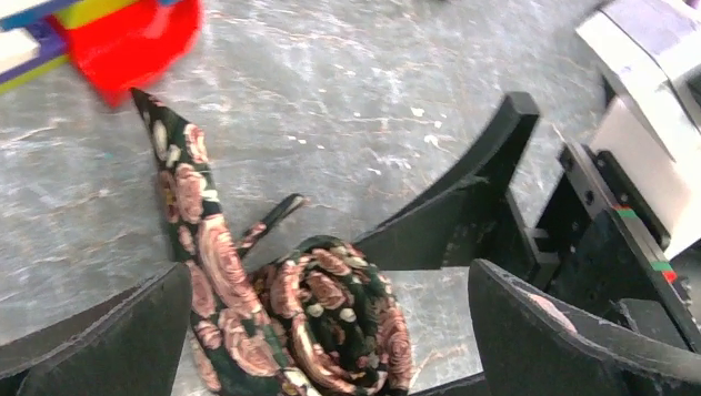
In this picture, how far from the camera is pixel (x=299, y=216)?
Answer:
281 mm.
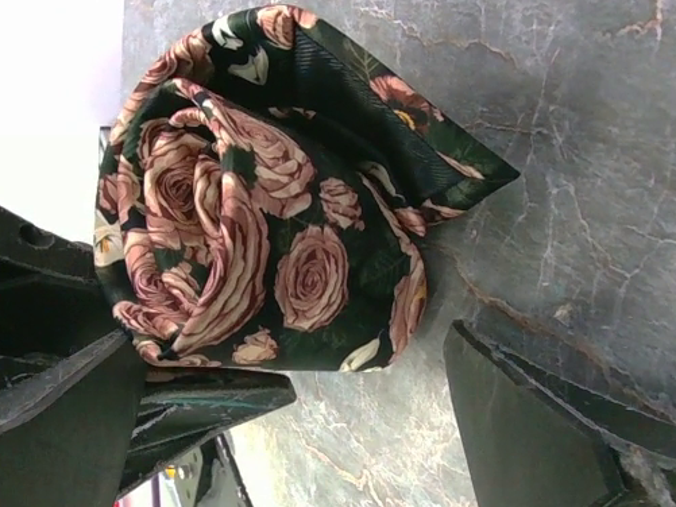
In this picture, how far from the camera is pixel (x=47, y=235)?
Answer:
162 mm.
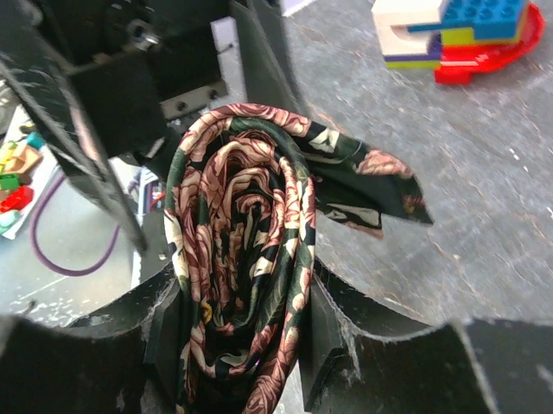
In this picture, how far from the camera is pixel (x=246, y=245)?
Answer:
120 mm.
